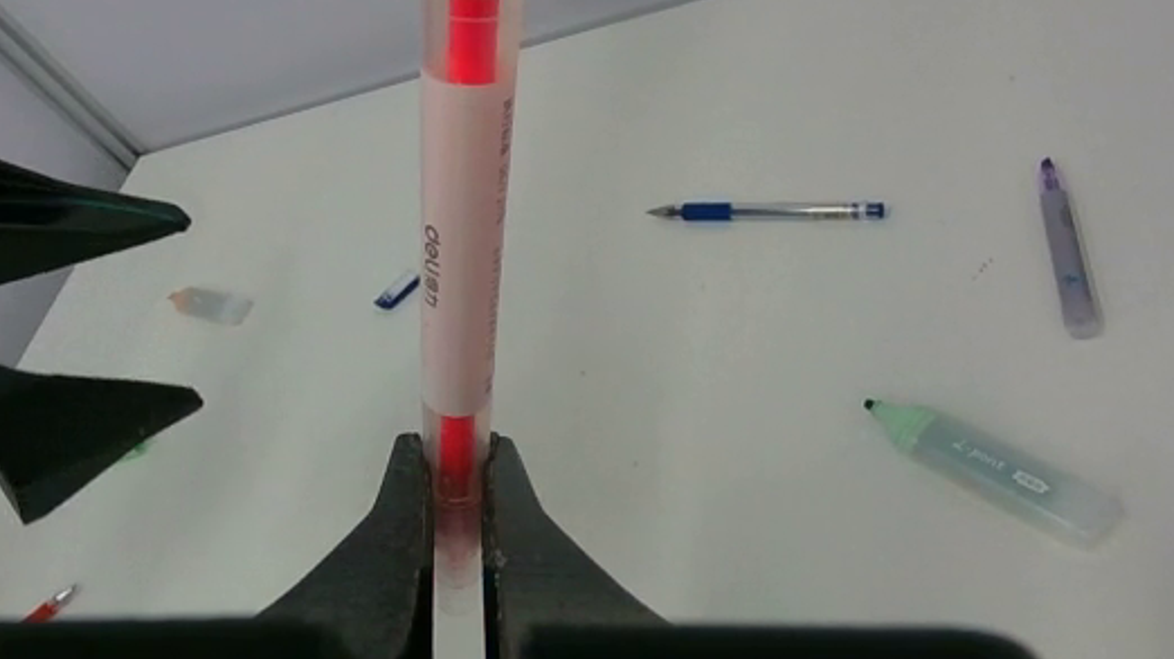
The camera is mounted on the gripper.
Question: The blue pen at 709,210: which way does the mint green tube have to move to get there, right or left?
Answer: left

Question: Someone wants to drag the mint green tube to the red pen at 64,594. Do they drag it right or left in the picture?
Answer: left

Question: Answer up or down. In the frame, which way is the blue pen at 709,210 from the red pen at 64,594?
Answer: up

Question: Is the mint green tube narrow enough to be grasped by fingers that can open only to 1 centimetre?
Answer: no

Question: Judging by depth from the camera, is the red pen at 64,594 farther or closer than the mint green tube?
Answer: farther

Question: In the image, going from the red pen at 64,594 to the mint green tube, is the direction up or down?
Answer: up

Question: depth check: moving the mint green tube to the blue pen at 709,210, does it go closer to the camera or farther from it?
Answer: farther

